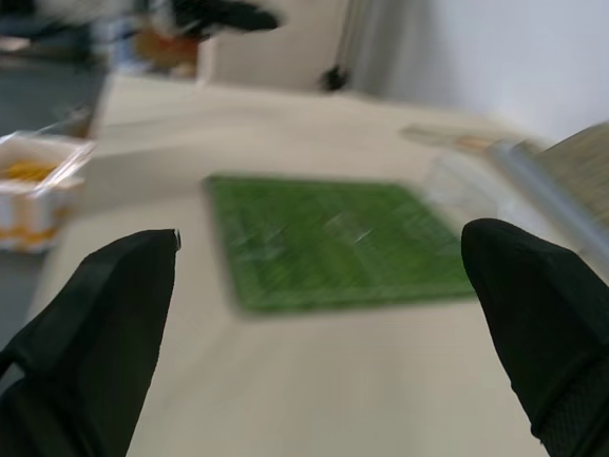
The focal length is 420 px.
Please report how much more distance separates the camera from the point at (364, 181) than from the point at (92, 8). Approximately 111 millimetres
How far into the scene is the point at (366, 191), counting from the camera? Approximately 449 millimetres
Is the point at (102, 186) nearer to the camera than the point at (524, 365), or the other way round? The point at (524, 365)
